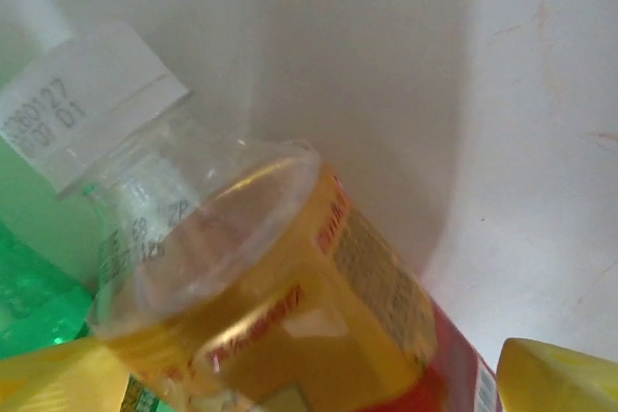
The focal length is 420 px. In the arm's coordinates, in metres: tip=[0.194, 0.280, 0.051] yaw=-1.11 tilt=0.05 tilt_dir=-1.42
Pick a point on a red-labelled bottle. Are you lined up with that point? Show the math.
Red-labelled bottle: at (290, 314)
Where the gripper would land: (314, 356)
Error right in the picture ≈ -0.005 m
Error up in the picture ≈ 0.025 m
Picture right, in the arm's axes = (cos(yaw), sin(yaw)) = (cos(-1.11), sin(-1.11)) = (0.445, -0.896)
Picture up, in the arm's axes = (-sin(yaw), cos(yaw)) = (0.896, 0.445)
Move = error right × picture right + error up × picture up = -0.005 × (0.445, -0.896) + 0.025 × (0.896, 0.445) = (0.020, 0.016) m
Goal = tip + move = (0.194, 0.280) + (0.020, 0.016) = (0.214, 0.296) m
Distance to move = √(0.020² + 0.016²) = 0.026 m
Lined up (within 0.02 m)? 0.026 ≥ 0.02, so no
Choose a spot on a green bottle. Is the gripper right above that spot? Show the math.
Green bottle: at (16, 293)
Where the gripper would land: (314, 356)
Error right in the picture ≈ -0.090 m
Error up in the picture ≈ -0.009 m (measured in the arm's xy plane; from this camera angle, the point appears above the landing spot)
Picture right, in the arm's axes = (cos(yaw), sin(yaw)) = (cos(-1.11), sin(-1.11)) = (0.445, -0.896)
Picture up, in the arm's axes = (-sin(yaw), cos(yaw)) = (0.896, 0.445)
Move = error right × picture right + error up × picture up = -0.090 × (0.445, -0.896) + (-0.009) × (0.896, 0.445) = (-0.048, 0.077) m
Goal = tip + move = (0.194, 0.280) + (-0.048, 0.077) = (0.146, 0.357) m
Distance to move = √((-0.048)² + 0.077²) = 0.091 m
Lined up (within 0.02 m)? 0.091 ≥ 0.02, so no
